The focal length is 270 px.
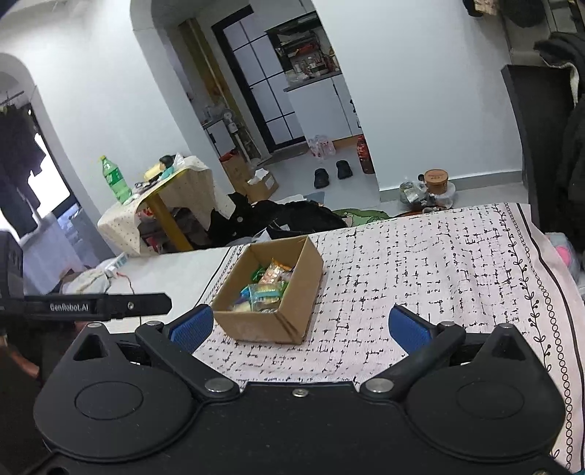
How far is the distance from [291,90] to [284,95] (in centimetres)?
60.1

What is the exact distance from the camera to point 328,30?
3.518 feet

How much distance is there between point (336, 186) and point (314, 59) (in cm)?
150.2

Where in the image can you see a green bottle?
(115, 180)

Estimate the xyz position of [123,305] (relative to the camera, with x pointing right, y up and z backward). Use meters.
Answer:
(-0.135, -0.049, -0.173)

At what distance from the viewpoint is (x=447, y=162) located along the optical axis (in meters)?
1.343

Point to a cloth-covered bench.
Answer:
(165,197)

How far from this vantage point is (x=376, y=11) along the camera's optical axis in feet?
3.068

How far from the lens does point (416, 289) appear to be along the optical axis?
0.453m

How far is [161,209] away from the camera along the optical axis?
1193 mm

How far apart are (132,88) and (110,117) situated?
0.255 m

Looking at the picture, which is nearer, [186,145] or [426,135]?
[426,135]

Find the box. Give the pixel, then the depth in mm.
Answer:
(272,289), 516 mm

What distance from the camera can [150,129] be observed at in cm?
165.5

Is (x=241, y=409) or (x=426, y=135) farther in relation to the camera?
(x=426, y=135)

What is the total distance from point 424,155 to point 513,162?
570 mm

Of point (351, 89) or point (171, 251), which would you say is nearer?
point (351, 89)

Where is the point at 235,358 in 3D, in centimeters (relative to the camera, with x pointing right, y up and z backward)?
(-12.8, -22.8, -48.8)

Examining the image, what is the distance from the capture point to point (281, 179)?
256.4 cm

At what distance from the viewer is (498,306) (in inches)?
13.49
